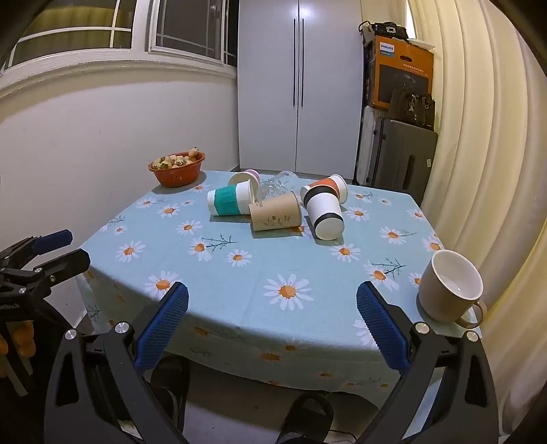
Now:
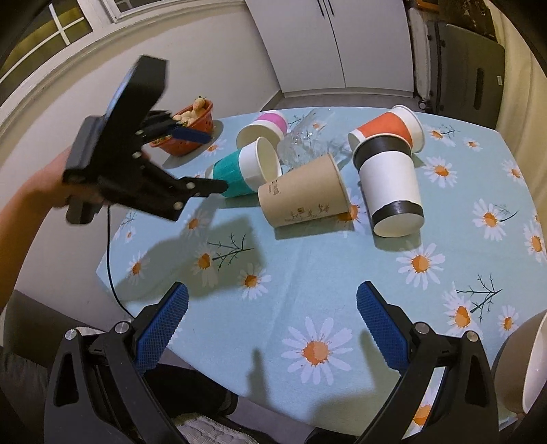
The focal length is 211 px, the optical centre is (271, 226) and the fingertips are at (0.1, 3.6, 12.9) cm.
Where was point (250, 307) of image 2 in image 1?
[238, 270]
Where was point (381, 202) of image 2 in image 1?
[320, 215]
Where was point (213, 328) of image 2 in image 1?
[208, 283]
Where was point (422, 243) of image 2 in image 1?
[344, 243]
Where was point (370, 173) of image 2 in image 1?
[313, 203]
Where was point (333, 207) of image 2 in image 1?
[292, 219]
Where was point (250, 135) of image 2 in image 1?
[241, 178]
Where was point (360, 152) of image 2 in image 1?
[308, 194]
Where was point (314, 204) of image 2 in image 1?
[282, 214]
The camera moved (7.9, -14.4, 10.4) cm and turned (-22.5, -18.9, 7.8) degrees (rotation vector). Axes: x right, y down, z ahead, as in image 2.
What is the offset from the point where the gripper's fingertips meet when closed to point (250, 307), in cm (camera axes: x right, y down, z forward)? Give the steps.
Same point in image 1: (238, 270)
Lens distortion: small
Corrected for the turn = (238, 270) rotated by (22.5, 18.9, -7.8) degrees = (309, 185)
Parallax in y = 185 - 307 = -122 px
Pixels from centre = 185 - 226 = -41 px
Depth = (focal length * move down - pixels from centre * move ahead) / parallax = (211 * (-14.4) - (-41) * 10.4) / (-122) = (-3038.4 - (-426.4)) / (-122) = -2612 / (-122) = 21.4 cm
Right of the camera ~ -2.3 cm
Down from the camera ~ 8.7 cm
From the fingertips = (right, down, depth) - fingertips = (-2.3, 8.7, 21.4) - (0.1, 3.6, 12.9) = (-2.4, 5.1, 8.5) cm
Would the fingertips close on that exact spot? no
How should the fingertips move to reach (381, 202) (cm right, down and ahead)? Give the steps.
Same point in image 1: (320, 215)
Lens distortion: noticeable, but triangulation still works here
Corrected for the turn = (320, 215) rotated by (22.5, 18.9, -7.8) degrees = (406, 101)
Parallax in y = 101 - 202 = -101 px
Pixels from centre = 101 - 226 = -125 px
Depth = (focal length * move down - pixels from centre * move ahead) / parallax = (211 * (-14.4) - (-125) * 10.4) / (-101) = (-3038.4 - (-1300)) / (-101) = -1738.4 / (-101) = 17.2 cm
Right of the camera ~ 10.1 cm
Down from the camera ~ -2.3 cm
From the fingertips = (right, down, depth) - fingertips = (10.1, -2.3, 17.2) - (0.1, 3.6, 12.9) = (10.0, -5.9, 4.3) cm
Would the fingertips close on that exact spot? no
